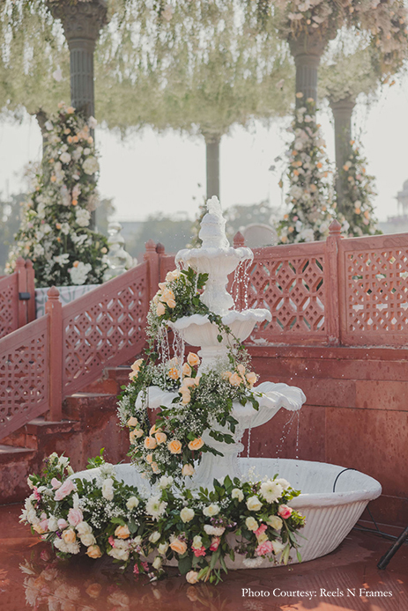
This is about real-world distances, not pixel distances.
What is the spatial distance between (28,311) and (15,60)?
492 cm

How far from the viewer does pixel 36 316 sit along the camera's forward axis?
8.84 meters

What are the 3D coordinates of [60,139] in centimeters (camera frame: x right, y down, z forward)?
(-199, -231, 984)

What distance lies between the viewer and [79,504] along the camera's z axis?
14.6ft

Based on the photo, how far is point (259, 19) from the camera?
10.5 m

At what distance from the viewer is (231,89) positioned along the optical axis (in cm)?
1312

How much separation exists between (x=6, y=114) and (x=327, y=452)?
9620 mm

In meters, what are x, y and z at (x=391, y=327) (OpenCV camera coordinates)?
(1.52, 0.17, 5.73)

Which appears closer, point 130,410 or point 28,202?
point 130,410

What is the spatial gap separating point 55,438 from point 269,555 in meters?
3.06

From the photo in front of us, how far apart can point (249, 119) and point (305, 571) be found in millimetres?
10942

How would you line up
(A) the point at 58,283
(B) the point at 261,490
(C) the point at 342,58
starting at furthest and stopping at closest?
(C) the point at 342,58
(A) the point at 58,283
(B) the point at 261,490

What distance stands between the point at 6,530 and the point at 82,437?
1.53 metres

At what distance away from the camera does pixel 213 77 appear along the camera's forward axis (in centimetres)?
1285

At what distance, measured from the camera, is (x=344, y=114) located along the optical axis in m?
12.0

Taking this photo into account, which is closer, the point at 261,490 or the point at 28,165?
the point at 261,490

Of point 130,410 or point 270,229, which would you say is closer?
point 130,410

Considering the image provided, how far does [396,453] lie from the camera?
5648 mm

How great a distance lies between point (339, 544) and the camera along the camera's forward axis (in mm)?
4953

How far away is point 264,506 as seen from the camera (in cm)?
414

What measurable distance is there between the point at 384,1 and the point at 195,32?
10.6ft

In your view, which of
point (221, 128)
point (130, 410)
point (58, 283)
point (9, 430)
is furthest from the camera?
point (221, 128)

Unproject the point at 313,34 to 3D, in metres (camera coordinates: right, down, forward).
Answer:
(1.50, -3.71, 9.72)
